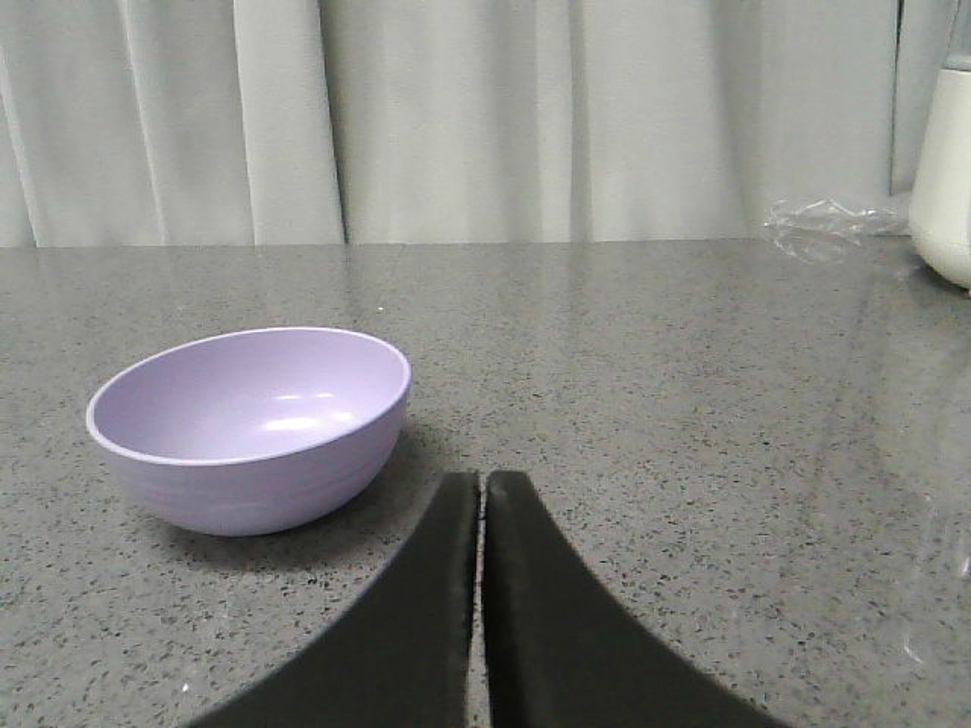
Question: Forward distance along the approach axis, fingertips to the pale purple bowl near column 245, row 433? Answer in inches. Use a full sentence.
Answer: The approach depth from the fingertips to the pale purple bowl near column 245, row 433 is about 9.1 in.

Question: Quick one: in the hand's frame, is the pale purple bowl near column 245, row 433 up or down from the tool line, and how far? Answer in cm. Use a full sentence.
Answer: The up/down offset of the pale purple bowl near column 245, row 433 from the tool axis, in the gripper frame, is 10.3 cm down.

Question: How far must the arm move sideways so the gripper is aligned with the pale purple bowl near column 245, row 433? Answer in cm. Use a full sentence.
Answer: The arm's lateral step to align the jaws with the pale purple bowl near column 245, row 433 is 11.4 cm to the left.

